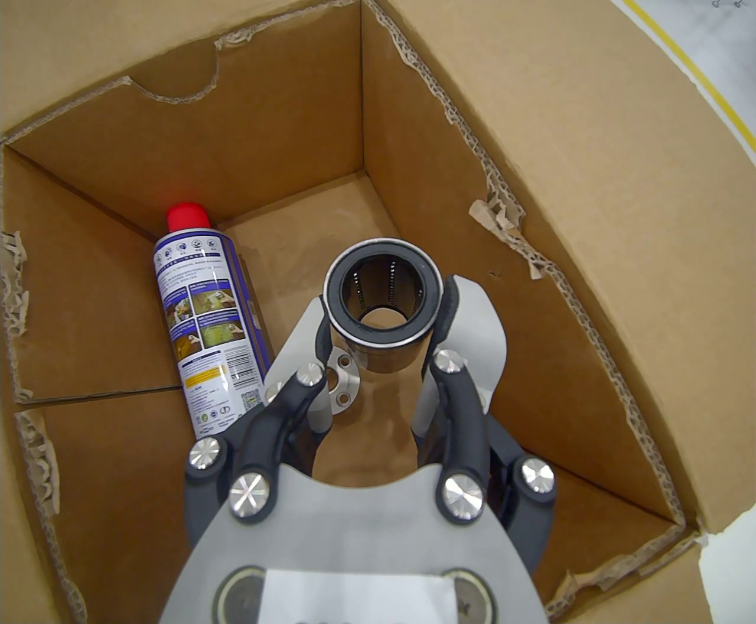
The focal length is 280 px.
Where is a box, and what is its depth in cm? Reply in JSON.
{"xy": [283, 118], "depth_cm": 20.3}
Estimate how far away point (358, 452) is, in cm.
23.7
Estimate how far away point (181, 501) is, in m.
0.161
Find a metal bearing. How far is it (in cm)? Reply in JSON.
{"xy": [383, 278], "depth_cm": 13.2}
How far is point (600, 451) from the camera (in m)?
0.124
